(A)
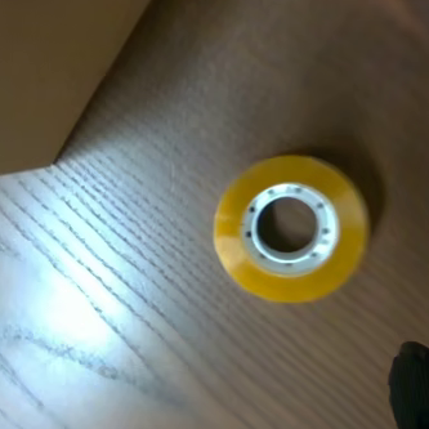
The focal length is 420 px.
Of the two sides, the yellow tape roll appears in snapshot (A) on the right.
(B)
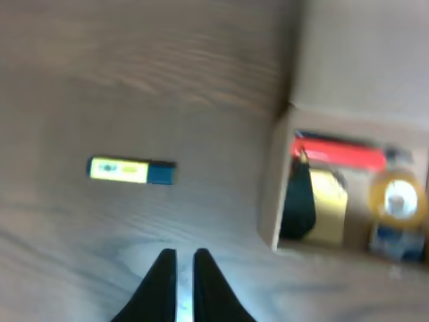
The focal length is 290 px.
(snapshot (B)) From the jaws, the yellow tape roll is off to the right as seen in the photo.
